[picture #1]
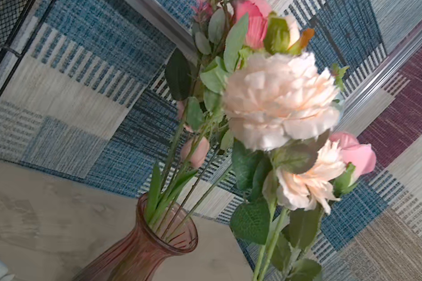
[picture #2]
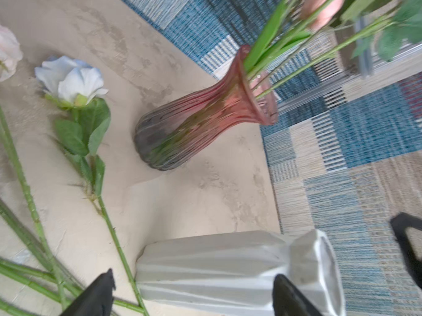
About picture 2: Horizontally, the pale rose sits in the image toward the left.
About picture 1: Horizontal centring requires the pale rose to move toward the left.
